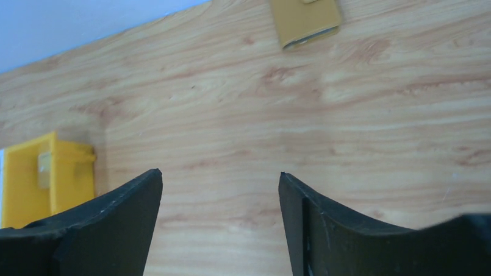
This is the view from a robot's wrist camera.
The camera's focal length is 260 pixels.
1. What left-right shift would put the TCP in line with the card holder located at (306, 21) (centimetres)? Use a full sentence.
Centering the tool tip on the card holder located at (306, 21) calls for a sideways translation of 10.3 cm right.
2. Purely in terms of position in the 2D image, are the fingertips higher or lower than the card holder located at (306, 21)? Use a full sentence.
In the 2D image, the fingertips appear lower than the card holder located at (306, 21).
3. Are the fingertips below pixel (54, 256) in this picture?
No.
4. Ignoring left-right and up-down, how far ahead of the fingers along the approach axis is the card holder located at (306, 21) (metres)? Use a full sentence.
The approach depth from the fingertips to the card holder located at (306, 21) is about 0.251 m.
